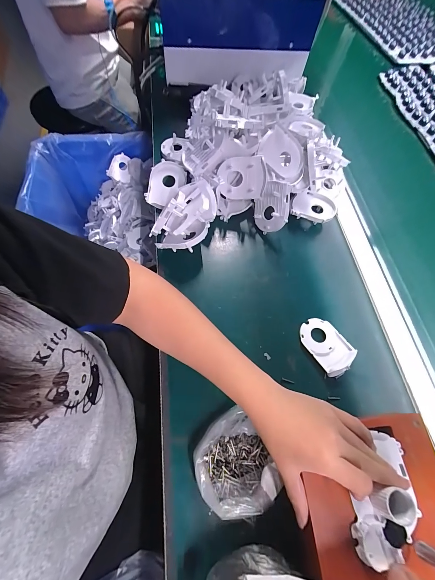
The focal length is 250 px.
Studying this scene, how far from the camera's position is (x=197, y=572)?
0.878ft

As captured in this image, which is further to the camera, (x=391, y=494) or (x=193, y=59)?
(x=193, y=59)

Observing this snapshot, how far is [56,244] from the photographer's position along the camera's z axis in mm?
227

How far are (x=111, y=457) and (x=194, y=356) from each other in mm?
163

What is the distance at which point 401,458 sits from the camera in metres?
0.260

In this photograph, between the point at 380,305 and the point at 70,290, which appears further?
the point at 380,305

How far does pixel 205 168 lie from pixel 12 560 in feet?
1.541

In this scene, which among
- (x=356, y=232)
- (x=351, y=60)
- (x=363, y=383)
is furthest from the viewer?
(x=351, y=60)

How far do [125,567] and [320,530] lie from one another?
364 millimetres

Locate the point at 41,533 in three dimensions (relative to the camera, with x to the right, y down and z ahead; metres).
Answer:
(-0.132, 0.184, 0.189)

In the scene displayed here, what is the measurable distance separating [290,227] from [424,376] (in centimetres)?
44.6

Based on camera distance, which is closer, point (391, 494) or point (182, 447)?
point (391, 494)

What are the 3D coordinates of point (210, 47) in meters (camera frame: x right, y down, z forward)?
(-0.014, -0.490, 0.508)

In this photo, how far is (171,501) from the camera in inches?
11.28

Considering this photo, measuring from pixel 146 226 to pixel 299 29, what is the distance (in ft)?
1.750

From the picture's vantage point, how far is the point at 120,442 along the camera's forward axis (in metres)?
0.327

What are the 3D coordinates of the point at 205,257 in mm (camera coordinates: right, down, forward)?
(-20, -56, 436)

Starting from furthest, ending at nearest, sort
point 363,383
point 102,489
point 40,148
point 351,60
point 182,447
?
point 351,60 > point 40,148 > point 363,383 > point 182,447 > point 102,489

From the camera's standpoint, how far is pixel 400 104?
2.036ft

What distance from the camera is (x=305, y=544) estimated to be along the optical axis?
0.269 m

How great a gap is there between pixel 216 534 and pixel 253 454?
91mm

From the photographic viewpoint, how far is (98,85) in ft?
2.630

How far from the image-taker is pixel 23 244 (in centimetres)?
20.2
